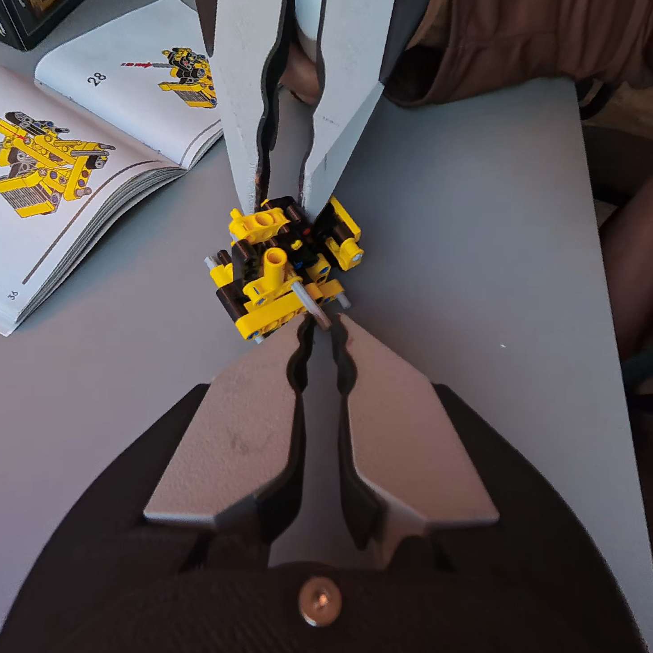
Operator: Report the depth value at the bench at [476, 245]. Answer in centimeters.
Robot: about 23 cm
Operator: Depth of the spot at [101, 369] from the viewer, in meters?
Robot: about 0.15 m
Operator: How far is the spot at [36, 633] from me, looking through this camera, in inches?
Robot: about 2 in
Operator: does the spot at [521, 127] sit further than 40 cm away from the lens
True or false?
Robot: false
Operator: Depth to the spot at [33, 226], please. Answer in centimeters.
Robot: about 16 cm
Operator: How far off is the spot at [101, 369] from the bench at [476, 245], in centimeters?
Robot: about 22 cm
